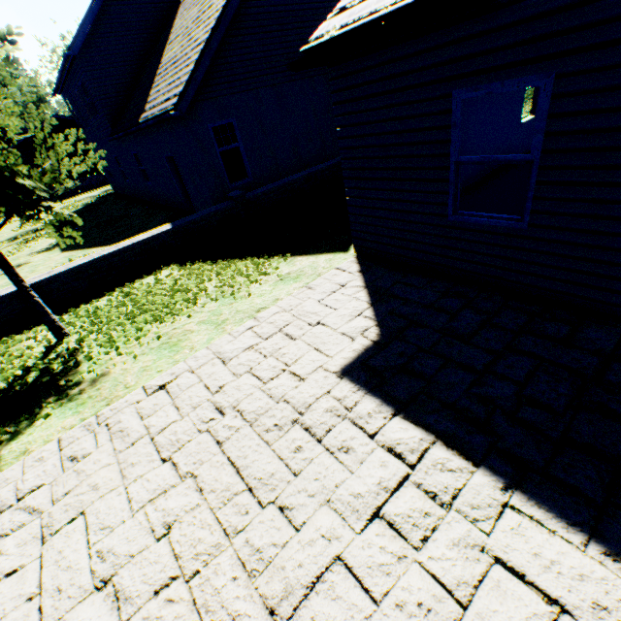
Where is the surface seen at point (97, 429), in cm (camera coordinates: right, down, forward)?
(-272, 152, 397)

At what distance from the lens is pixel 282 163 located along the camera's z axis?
12.4 m

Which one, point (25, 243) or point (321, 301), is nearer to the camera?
point (321, 301)

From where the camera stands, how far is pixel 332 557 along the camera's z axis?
236 cm

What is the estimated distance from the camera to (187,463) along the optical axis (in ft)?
10.8

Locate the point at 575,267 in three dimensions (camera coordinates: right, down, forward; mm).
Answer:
(3153, -513, 3689)

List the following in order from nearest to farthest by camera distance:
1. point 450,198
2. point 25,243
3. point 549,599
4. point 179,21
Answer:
point 549,599
point 450,198
point 179,21
point 25,243

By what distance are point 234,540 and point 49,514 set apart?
2.09 m

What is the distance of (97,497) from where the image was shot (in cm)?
319

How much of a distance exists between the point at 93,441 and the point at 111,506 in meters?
1.08

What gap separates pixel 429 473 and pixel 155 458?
2842 mm

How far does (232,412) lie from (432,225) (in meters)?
3.99

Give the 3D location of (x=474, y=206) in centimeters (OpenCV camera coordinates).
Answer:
(386, -245, 728)

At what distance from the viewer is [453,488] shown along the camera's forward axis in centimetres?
257

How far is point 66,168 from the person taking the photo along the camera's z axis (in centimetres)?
562

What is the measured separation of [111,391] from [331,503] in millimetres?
3645

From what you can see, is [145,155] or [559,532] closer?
[559,532]

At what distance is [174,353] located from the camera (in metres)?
4.98

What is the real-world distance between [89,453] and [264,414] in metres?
2.14

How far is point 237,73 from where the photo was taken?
10.3 meters

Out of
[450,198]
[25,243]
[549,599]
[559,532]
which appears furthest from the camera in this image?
[25,243]

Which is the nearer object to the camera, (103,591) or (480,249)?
(103,591)

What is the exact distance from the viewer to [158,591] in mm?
2416
